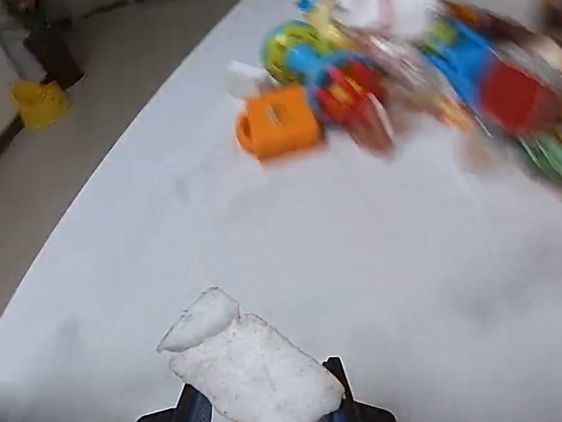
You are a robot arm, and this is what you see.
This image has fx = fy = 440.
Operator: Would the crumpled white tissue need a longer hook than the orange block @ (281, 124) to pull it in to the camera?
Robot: No.
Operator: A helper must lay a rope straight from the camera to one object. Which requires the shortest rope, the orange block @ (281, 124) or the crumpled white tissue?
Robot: The crumpled white tissue.
